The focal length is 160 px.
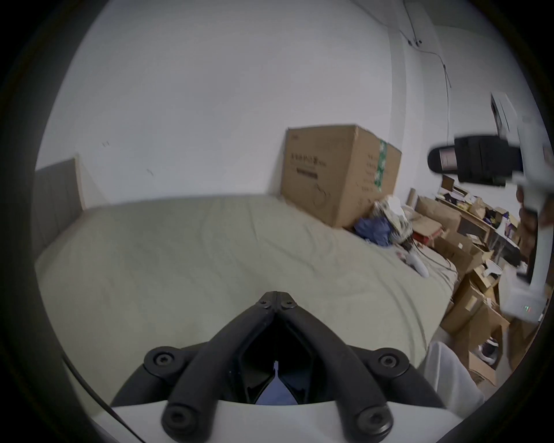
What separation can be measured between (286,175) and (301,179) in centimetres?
17.2

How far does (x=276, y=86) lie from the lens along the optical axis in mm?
863

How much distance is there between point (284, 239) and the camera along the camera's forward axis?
2.048 ft

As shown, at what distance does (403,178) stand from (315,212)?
1704 millimetres

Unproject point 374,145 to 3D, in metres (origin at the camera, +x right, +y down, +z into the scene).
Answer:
(0.442, -0.348, 0.605)

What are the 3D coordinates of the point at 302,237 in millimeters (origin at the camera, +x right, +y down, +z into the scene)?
(102, 63, 653)

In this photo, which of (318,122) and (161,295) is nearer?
(161,295)

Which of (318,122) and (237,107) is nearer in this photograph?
(237,107)

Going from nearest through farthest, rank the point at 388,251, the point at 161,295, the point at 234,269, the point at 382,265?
the point at 161,295 < the point at 234,269 < the point at 382,265 < the point at 388,251

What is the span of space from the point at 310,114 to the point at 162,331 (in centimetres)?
139.2

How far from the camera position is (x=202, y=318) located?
0.899 feet

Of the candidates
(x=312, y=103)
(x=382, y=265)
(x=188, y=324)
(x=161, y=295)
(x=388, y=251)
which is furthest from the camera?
(x=312, y=103)

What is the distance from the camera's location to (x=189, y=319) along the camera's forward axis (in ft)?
0.859

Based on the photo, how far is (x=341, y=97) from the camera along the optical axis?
3.421ft

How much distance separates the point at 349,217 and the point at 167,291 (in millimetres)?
777

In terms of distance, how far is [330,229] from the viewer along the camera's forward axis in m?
0.763

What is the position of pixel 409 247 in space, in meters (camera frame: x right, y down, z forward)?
(0.625, 0.119, 0.608)

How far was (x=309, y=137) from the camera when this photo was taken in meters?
0.884

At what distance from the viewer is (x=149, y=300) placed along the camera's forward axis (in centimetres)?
27.2

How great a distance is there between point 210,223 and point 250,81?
0.928 metres

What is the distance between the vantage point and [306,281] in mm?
422

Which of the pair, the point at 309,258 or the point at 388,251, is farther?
the point at 388,251
